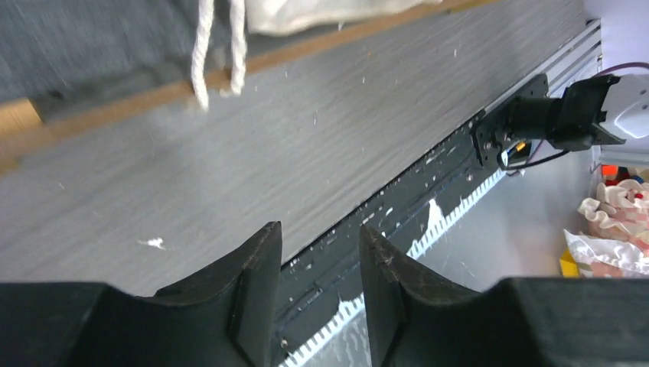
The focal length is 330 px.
The surface at [523, 123] has a depth from the camera of 49.2 centimeters.
The image puts the surface at [252, 201] at a depth of 33.2 centimeters.
Along the camera's viewing axis, the surface at [245, 117] is 31.1 centimeters out.
Along the camera's viewing axis, the surface at [257, 279] is 9.6 centimeters out.
In this image, the surface at [81, 235] is behind the surface at [29, 134] by roughly 10.1 centimeters.
The scene depth at the surface at [389, 272] is 8.4 centimeters.
